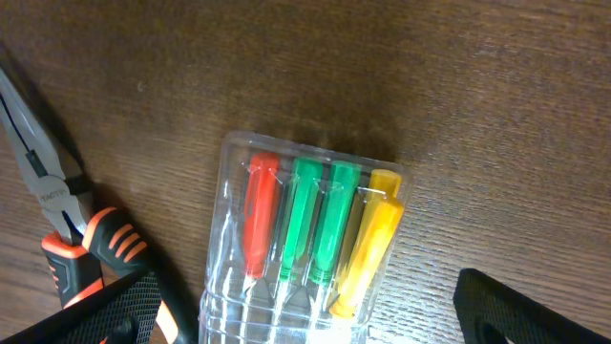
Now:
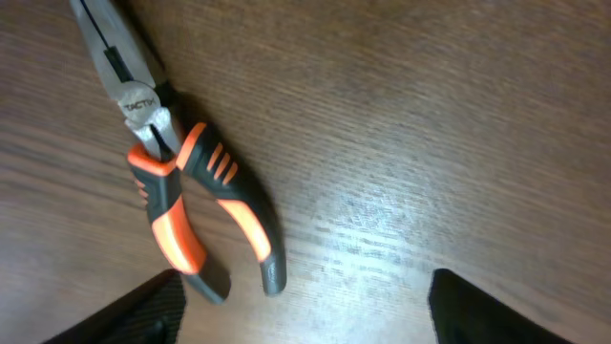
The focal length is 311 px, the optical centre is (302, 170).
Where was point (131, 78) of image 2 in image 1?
[46, 174]
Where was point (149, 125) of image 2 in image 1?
[61, 212]
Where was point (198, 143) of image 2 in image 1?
[101, 224]
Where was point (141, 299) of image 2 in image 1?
on the gripper
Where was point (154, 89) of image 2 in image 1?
[64, 180]
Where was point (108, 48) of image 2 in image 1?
[29, 151]
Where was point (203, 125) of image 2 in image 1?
[111, 209]
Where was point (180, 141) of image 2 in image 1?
[86, 224]
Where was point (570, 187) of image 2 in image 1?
[470, 240]
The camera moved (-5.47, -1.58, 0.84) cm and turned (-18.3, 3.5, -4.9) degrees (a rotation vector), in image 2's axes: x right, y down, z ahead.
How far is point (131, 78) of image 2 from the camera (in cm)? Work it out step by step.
Same point in image 1: (46, 174)
Lens distortion: small
With the camera's turn undone = (46, 174) rotated by (18.3, -3.5, 4.9) degrees = (0, 43)
Parallax in x = 0 - 131 = -131 px
Pixels from centre = 0 - 302 = -302 px
Depth = (focal length * move right - pixels from centre * move ahead) / parallax = (311 * (-5.47) - (-302) * 0.84) / (-131) = (-1701.17 - (-253.68)) / (-131) = -1447.49 / (-131) = 11.0 cm
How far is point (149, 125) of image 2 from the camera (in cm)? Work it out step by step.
Same point in image 1: (61, 212)
Lens distortion: small
With the camera's turn undone = (61, 212) rotated by (18.3, -3.5, 4.9) degrees = (25, 88)
Parallax in x = 25 - 149 = -124 px
Pixels from centre = 25 - 302 = -277 px
Depth = (focal length * move right - pixels from centre * move ahead) / parallax = (311 * (-5.47) - (-277) * 0.84) / (-124) = (-1701.17 - (-232.68)) / (-124) = -1468.49 / (-124) = 11.8 cm
